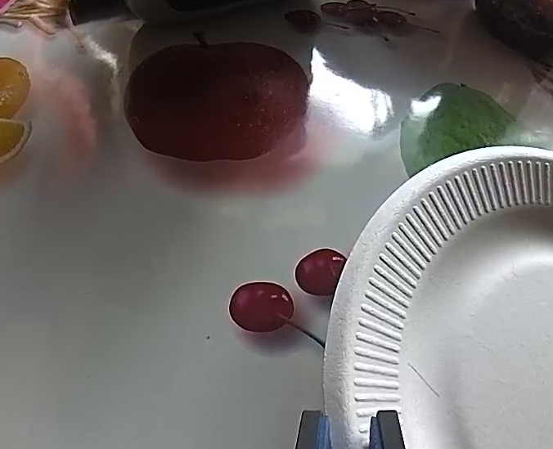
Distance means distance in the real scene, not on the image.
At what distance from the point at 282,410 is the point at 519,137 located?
0.174 meters

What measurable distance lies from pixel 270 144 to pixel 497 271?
0.103m

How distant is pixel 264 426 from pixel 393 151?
12.5 centimetres

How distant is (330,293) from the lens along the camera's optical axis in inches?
6.70

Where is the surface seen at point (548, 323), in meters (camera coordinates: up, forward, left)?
(-0.030, 0.144, -0.088)

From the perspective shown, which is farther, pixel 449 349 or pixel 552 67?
pixel 552 67

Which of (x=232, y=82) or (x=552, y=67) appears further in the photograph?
(x=552, y=67)

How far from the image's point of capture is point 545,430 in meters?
0.128

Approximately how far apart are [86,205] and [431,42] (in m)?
0.200

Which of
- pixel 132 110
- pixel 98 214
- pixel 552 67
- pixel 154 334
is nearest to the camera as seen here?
pixel 154 334

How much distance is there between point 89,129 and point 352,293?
0.443 feet

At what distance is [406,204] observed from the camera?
15.1cm

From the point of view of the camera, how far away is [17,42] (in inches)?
9.25

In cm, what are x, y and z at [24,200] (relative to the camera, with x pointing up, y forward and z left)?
(1.2, 18.1, 9.9)

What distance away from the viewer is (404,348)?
0.443 feet

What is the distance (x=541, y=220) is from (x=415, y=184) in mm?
48

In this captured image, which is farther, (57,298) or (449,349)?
(57,298)

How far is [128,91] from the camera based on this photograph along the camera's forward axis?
21.7 cm

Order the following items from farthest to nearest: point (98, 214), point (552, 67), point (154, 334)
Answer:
point (552, 67)
point (98, 214)
point (154, 334)

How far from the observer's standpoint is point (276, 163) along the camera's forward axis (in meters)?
0.200

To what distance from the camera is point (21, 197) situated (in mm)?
182

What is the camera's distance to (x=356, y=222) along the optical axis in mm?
187

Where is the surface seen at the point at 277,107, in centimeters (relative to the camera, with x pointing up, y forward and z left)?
(5.1, 21.8, 0.0)
